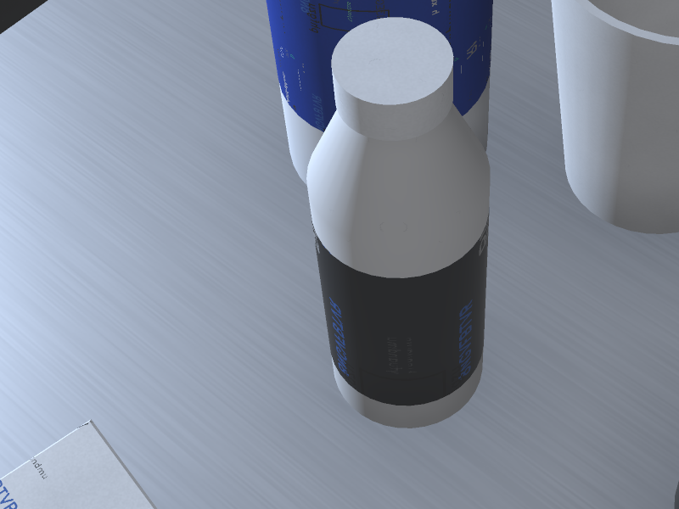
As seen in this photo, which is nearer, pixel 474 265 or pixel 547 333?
pixel 474 265

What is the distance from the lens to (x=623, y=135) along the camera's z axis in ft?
1.326

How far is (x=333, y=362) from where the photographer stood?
41.3 cm

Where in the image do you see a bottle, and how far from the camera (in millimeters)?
[401, 227], 327 millimeters

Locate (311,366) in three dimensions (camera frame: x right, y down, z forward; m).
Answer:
(-0.010, 0.038, 0.426)

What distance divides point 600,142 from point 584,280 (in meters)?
0.052

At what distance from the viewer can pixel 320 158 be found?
13.23 inches

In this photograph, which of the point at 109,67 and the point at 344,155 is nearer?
the point at 344,155

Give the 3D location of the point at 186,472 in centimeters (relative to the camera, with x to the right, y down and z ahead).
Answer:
(-4.9, 7.0, 40.6)

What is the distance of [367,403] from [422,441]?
0.072ft

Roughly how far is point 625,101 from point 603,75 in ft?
0.036

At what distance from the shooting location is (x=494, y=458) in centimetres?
40.1

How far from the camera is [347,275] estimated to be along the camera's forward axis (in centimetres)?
34.9

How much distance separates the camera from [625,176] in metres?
0.423

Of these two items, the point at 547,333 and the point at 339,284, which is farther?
the point at 547,333

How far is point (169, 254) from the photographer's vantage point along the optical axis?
18.05 inches

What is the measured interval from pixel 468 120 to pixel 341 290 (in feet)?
0.355

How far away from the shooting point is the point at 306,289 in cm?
44.5
